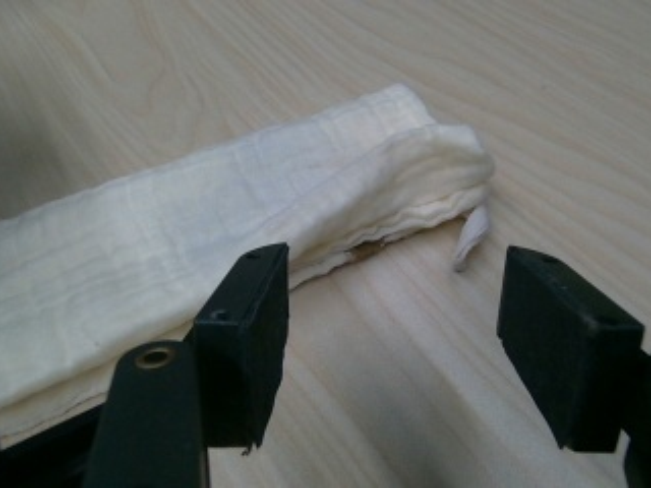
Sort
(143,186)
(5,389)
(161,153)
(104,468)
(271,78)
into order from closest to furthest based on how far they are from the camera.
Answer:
(104,468)
(5,389)
(143,186)
(161,153)
(271,78)

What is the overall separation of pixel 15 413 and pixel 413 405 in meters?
0.12

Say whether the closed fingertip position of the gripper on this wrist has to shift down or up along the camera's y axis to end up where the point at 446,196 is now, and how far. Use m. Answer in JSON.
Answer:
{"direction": "up", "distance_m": 0.024}

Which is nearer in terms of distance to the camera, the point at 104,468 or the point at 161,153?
the point at 104,468

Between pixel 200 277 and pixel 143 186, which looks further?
pixel 143 186

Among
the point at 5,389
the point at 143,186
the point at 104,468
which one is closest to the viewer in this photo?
the point at 104,468

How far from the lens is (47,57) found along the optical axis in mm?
238

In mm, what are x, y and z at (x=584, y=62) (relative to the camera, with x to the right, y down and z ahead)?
(128, -90, 209)

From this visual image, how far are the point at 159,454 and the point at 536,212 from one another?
6.02 inches

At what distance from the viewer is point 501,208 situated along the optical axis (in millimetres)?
164

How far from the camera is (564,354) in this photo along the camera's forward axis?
0.231 ft

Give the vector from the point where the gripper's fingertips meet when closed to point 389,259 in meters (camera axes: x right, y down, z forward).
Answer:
(0.007, -0.001, 0.044)

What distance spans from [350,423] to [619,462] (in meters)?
0.07

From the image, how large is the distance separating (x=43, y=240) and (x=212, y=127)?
0.08 metres

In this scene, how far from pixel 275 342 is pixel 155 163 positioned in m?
0.13

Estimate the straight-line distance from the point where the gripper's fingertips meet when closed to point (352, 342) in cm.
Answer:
3.8

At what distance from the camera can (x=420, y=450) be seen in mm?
121

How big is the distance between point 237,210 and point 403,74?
0.362ft

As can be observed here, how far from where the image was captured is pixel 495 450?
0.391ft

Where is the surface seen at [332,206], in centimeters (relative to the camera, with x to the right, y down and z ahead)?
(0.2, -1.1, 13.6)

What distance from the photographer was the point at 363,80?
0.691ft

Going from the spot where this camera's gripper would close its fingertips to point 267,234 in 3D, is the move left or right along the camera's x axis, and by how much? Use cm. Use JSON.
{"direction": "left", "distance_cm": 3.3}

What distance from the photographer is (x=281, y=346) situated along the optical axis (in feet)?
0.30

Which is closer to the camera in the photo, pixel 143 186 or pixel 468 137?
pixel 468 137

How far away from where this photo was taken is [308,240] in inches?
5.48

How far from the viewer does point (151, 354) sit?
67 mm

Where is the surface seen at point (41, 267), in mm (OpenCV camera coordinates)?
(-97, 8, 157)
